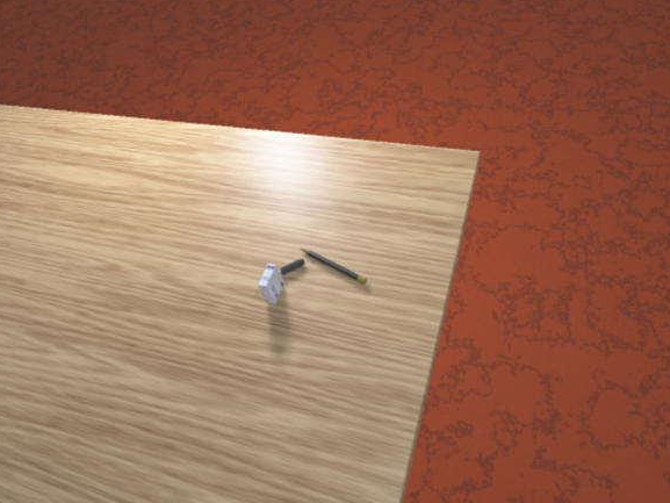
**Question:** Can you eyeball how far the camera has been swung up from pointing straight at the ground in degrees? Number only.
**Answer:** 38

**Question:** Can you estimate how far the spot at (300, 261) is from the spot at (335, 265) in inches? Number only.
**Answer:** 2

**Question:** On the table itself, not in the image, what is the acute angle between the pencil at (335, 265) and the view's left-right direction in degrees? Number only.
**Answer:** 36

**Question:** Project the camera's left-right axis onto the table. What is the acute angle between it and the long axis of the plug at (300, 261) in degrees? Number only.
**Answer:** 25

